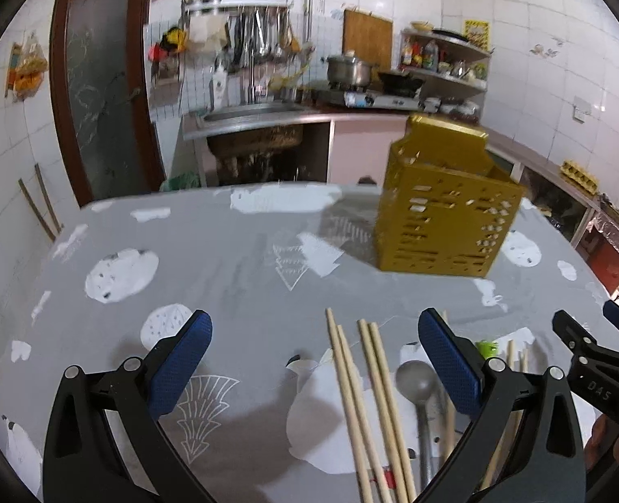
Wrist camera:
Less than 120 millimetres from the camera: is that where the surface at (449, 222) is?
no
As seen in the photo, which lies farther from the camera: the surface at (462, 285) or the surface at (108, 312)?
surface at (462, 285)
which is nearer, the surface at (366, 105) or the surface at (236, 288)
surface at (236, 288)
Work out how far the surface at (347, 281) is from the camera's viewpoint. Report lengths in mm. Roughly is fine.
264
